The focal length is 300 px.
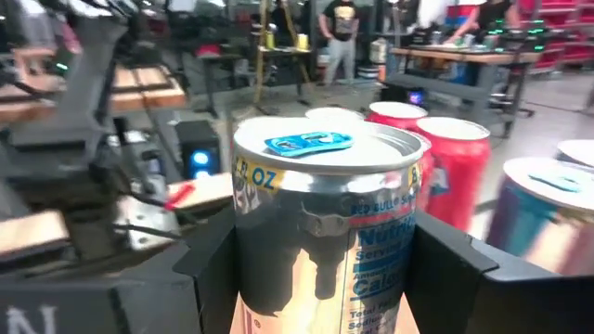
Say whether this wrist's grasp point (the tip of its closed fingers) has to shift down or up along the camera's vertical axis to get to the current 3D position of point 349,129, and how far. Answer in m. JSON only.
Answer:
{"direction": "up", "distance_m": 0.029}

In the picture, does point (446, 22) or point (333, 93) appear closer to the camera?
point (446, 22)

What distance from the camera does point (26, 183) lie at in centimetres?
26.9

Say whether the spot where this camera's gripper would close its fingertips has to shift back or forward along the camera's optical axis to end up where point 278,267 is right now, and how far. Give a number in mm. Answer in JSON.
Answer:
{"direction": "back", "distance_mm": 38}

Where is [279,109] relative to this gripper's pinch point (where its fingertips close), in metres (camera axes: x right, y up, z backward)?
(-0.192, 0.701, -3.742)

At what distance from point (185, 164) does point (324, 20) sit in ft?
10.588

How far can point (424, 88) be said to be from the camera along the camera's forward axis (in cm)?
306.0

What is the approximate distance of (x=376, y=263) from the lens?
2.81 inches

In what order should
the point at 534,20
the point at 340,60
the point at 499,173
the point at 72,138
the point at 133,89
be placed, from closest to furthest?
the point at 72,138 → the point at 133,89 → the point at 499,173 → the point at 534,20 → the point at 340,60

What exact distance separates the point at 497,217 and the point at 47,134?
371 millimetres

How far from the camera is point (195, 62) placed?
385.2 centimetres

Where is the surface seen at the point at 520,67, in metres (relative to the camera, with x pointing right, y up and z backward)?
(2.158, 0.918, -2.846)

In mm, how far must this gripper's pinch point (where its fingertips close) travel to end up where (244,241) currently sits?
39

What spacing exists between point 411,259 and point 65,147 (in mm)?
321

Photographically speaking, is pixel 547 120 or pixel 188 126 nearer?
pixel 188 126

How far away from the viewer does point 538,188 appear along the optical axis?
14.0cm

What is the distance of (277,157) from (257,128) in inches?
0.90

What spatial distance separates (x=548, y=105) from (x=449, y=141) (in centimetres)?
497.6

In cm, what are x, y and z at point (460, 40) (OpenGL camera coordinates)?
(163.1, 120.5, -292.4)

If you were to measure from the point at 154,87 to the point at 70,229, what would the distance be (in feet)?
3.874

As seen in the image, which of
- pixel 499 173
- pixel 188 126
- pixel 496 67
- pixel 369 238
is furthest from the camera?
pixel 496 67

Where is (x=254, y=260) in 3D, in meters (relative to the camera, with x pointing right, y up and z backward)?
(-0.010, -0.024, -0.076)

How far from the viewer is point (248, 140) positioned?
78mm

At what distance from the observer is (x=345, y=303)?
72mm

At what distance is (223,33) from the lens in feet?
11.343

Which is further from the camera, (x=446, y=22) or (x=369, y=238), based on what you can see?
(x=446, y=22)

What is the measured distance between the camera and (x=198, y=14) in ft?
11.911
